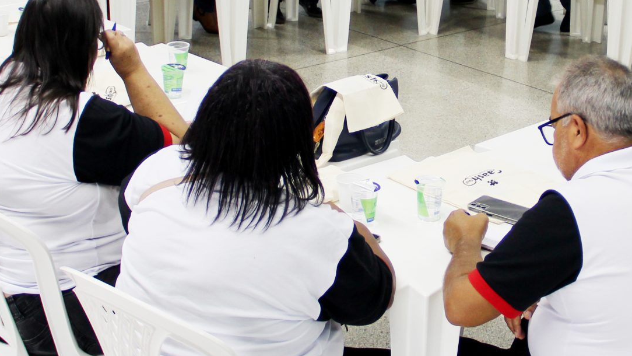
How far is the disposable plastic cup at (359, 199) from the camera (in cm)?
241.6
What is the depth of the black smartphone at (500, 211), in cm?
243.8
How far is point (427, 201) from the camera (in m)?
2.406
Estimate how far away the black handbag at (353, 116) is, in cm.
270.7
